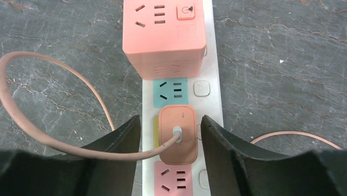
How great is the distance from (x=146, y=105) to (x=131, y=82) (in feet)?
0.172

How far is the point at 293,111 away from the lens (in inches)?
7.65

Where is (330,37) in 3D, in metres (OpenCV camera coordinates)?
(0.188, -0.074, 0.210)

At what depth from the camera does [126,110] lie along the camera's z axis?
20.6 cm

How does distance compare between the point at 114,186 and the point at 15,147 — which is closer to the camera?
the point at 114,186

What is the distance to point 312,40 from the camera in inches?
8.26

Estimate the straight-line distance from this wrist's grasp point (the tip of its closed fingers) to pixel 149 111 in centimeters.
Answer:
3.2

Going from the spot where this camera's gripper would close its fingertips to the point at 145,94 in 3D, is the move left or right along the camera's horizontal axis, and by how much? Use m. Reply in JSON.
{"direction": "left", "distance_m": 0.026}

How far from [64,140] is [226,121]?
0.610ft

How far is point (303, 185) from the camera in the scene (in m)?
0.039

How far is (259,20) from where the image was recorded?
0.219 m

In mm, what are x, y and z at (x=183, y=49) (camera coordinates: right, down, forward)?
(8, -34, 121)

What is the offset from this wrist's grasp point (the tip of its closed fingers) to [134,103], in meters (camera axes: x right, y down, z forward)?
(-0.043, -0.011, 0.057)

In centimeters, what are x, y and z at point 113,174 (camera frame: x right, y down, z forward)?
(-2.7, 3.4, 8.0)

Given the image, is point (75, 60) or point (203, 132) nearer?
point (203, 132)

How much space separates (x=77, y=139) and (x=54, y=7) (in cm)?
18.4

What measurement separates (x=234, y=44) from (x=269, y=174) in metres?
0.193

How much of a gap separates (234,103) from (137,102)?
0.363 feet

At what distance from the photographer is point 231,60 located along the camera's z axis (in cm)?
21.1

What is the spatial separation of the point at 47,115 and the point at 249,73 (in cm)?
24.6

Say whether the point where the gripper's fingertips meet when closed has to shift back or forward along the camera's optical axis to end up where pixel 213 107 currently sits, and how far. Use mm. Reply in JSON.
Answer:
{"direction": "forward", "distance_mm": 21}

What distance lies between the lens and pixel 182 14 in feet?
0.410

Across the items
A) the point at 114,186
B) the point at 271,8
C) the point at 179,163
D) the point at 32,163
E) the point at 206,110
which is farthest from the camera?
the point at 271,8

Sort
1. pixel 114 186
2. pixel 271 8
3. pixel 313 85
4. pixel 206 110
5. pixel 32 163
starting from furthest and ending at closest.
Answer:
pixel 271 8 > pixel 313 85 > pixel 206 110 > pixel 114 186 > pixel 32 163

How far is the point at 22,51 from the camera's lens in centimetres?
23.0

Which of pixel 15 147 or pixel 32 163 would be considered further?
pixel 15 147

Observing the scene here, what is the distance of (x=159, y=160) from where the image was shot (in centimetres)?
16.3
